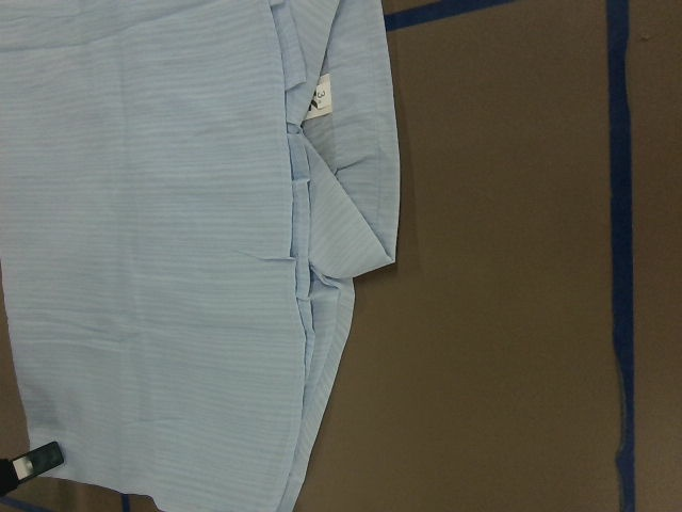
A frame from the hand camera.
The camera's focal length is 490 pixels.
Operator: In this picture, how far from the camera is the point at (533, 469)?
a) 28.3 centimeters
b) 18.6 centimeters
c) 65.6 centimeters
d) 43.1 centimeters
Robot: a)
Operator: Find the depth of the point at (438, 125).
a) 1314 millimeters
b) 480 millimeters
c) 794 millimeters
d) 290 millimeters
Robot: d)
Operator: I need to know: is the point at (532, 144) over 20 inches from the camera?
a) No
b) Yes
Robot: a)
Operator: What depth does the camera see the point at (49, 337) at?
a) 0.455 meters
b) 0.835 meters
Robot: a)
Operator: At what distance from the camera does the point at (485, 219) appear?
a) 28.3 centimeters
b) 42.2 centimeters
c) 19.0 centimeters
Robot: a)
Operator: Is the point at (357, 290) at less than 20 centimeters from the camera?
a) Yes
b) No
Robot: b)
